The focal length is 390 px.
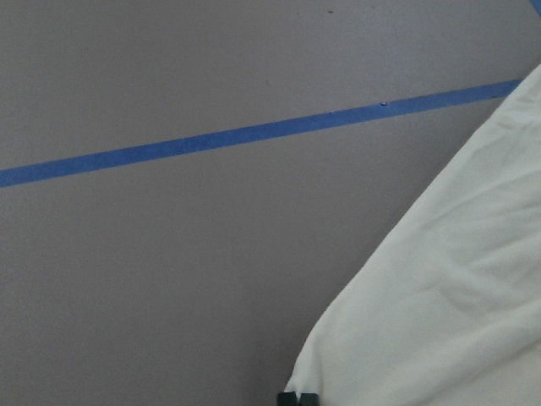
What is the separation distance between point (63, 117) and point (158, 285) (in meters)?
0.109

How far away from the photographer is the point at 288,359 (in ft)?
0.549

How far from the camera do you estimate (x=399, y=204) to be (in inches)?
7.86

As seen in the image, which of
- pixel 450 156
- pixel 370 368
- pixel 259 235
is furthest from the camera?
pixel 450 156

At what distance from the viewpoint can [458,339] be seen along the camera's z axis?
0.559ft

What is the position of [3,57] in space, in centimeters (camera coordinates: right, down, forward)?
(-15.6, -8.6, 22.7)

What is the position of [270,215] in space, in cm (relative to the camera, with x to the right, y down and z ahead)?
(0.0, 0.5, 19.4)

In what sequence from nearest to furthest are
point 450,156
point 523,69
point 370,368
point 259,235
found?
point 370,368 → point 259,235 → point 450,156 → point 523,69

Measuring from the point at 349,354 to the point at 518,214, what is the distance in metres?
0.112

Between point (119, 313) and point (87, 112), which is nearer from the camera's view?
point (119, 313)

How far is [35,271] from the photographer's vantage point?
0.178 m

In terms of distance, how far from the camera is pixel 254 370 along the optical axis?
165 millimetres

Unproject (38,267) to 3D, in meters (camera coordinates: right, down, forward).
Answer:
(-0.106, 0.028, 0.178)

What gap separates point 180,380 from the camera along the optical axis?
0.532ft

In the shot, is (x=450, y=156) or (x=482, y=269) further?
(x=450, y=156)

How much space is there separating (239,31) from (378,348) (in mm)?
196

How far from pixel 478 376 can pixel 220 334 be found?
111 mm

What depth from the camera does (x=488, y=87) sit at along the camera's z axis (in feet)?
0.767

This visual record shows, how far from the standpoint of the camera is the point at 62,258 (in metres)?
0.181

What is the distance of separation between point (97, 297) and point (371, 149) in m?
0.154

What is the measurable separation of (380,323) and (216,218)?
8.9cm

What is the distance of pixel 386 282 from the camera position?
0.180 m

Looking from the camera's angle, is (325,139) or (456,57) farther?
(456,57)
